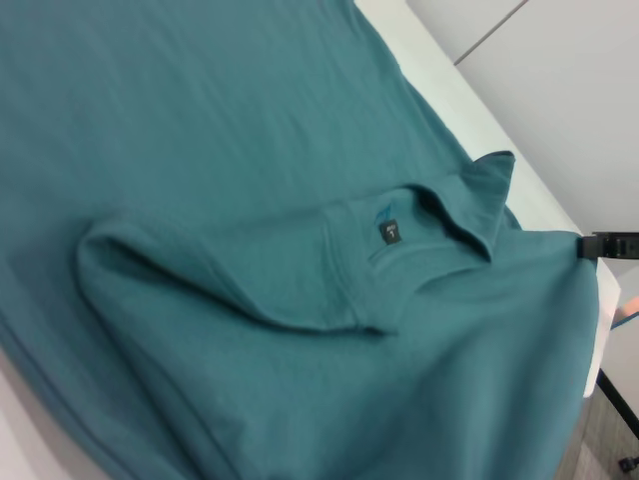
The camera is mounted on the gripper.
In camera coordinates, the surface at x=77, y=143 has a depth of 24.6 centimetres.
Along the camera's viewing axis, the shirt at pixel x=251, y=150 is 33.7 centimetres out.
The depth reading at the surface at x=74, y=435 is 18.0 centimetres.
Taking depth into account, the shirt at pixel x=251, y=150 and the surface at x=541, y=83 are 66.8 centimetres apart.
